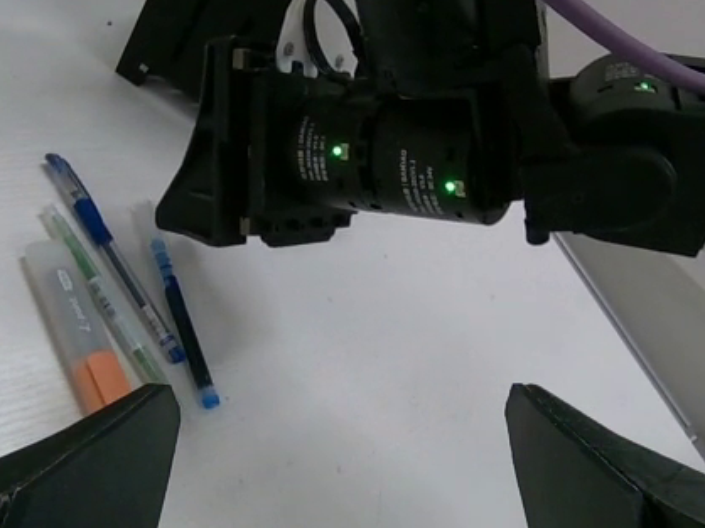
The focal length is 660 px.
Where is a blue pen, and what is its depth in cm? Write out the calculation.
Location: (66, 181)
Endpoints: (50, 154), (182, 362)
Span in pixels = √((182 − 50)² + (362 − 154)²) = 246 px
True span ≈ 15.1 cm
Depth = focal length × true span / span in pixels = 660 × 15.1 / 246 = 40.5 cm
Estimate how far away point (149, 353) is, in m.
0.366
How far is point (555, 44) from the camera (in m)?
0.767
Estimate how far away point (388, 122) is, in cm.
27.7
